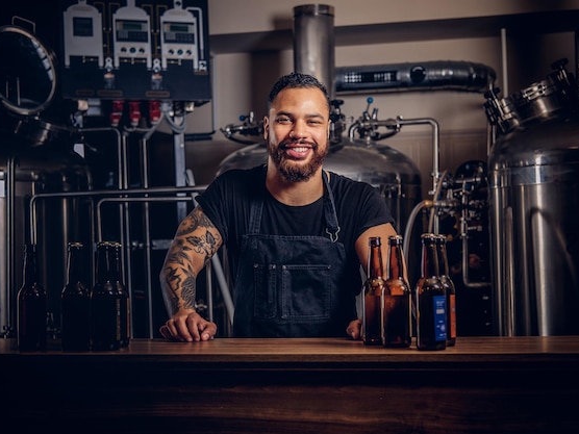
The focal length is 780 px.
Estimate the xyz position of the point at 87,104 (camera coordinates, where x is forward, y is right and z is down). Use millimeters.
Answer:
(4854, -1246, -695)

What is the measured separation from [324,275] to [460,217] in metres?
2.46

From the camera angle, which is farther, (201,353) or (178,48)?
(178,48)

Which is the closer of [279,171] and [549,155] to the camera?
[279,171]

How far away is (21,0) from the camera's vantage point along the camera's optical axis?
5225 mm

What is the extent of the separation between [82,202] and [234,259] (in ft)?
7.15

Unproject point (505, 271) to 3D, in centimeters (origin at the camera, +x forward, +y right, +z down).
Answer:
(391, 108, 27)

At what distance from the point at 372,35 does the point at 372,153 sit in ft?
4.28

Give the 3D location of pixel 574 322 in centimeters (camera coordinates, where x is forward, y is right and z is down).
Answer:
(359, 131, 48)

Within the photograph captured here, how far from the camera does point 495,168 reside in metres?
3.94

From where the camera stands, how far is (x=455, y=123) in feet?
18.4

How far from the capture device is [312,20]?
4995 mm

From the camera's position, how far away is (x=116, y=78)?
4751 millimetres

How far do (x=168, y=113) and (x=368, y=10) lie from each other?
151cm

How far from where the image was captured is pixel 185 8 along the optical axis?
485 centimetres

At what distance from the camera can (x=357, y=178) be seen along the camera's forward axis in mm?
4454

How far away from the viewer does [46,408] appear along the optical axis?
1.92 m

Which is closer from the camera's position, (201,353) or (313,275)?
(201,353)

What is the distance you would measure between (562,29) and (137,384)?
4622 millimetres

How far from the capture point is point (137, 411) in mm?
1877

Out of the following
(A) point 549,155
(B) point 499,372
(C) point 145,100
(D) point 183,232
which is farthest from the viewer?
(C) point 145,100

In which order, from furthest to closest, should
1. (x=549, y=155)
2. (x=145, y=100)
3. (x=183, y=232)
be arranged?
(x=145, y=100) > (x=549, y=155) > (x=183, y=232)

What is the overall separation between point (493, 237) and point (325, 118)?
1.70 metres
